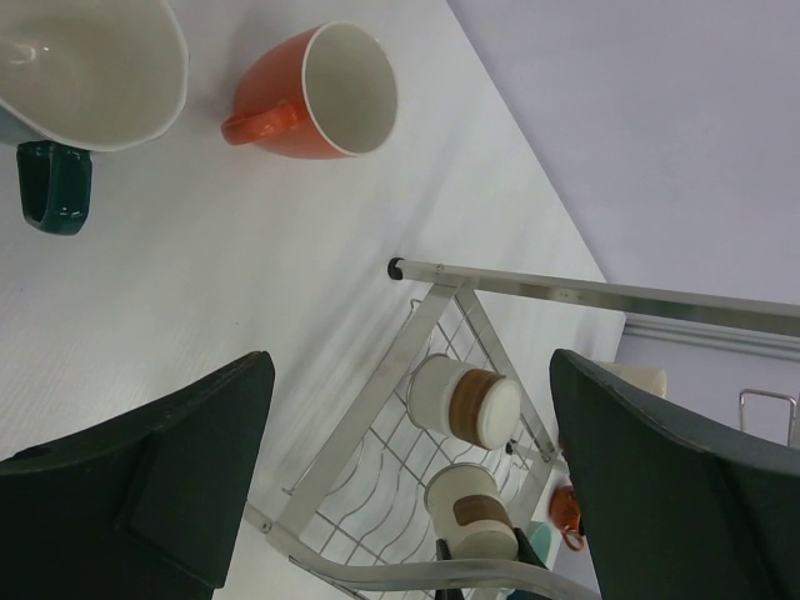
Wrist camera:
**If the gripper were directly over the mug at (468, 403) but should be over the orange cup at (288, 111), which way should it shift to correct the error, left or right?**
left

**To drag a cursor across this photo from the orange cup at (288, 111) to the white cup at (465, 506), which way would you move the mouse, right or left?**
right

**If a function returns true when its first argument is farther from the camera, does `check(the orange cup at (288, 111), the mug)` return true?**
no

**Is the sign of range_to(the orange cup at (288, 111)) minus range_to(the mug) negative or positive?**
negative

